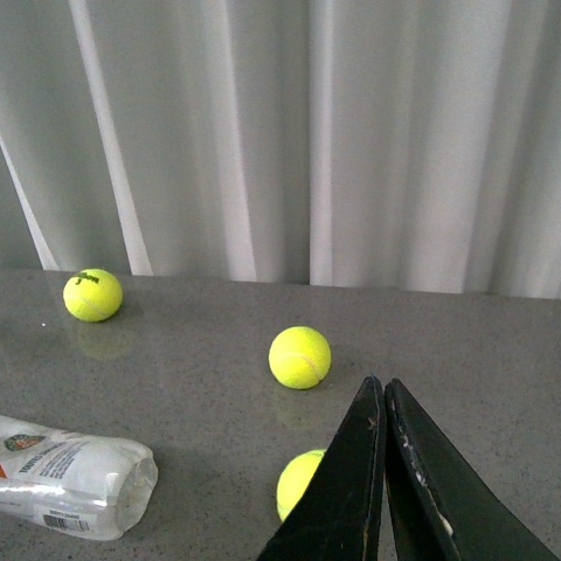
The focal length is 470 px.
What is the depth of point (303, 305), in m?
0.660
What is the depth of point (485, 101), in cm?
55.6
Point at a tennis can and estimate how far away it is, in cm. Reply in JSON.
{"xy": [57, 477], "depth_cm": 33.4}
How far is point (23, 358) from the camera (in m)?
0.549
